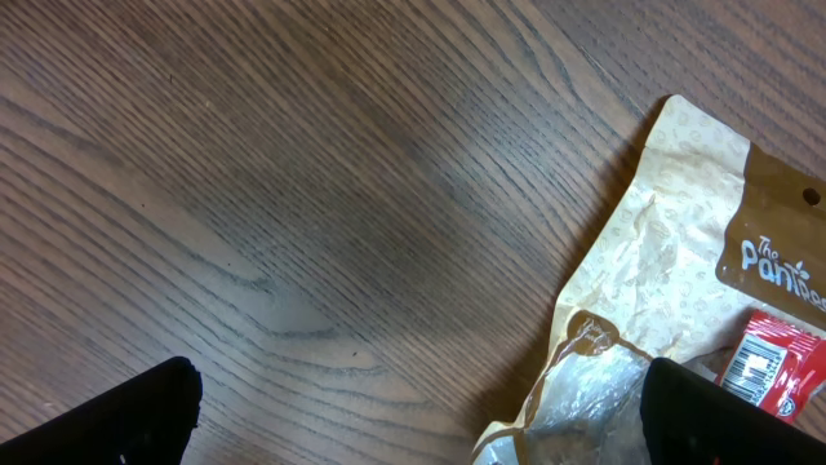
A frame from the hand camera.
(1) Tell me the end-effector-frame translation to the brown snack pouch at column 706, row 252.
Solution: right: 137mm / down: 21mm / forward: 100mm
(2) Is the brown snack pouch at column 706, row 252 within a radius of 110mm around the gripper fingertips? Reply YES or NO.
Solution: NO
